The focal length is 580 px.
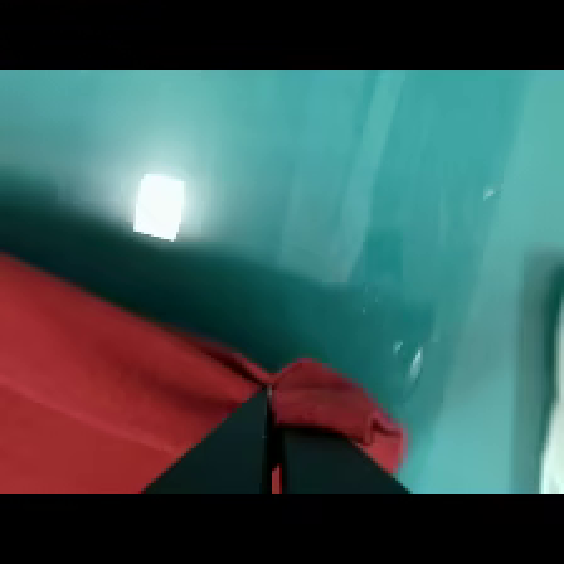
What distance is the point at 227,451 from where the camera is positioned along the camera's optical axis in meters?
0.122

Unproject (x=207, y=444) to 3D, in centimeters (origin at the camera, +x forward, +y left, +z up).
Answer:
(12.6, 0.8, -2.9)

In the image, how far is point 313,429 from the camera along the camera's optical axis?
0.134 m

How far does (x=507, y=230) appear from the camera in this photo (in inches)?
12.66

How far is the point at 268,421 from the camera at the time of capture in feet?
0.468

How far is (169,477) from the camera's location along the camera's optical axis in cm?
11.0

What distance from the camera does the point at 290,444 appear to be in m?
0.128

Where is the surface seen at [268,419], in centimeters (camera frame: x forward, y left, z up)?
(14.4, -0.6, -2.6)

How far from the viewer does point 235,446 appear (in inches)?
4.89

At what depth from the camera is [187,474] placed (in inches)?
4.40

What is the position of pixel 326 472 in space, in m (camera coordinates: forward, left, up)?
(0.111, -0.016, -0.031)

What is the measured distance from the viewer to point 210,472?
11.2 centimetres
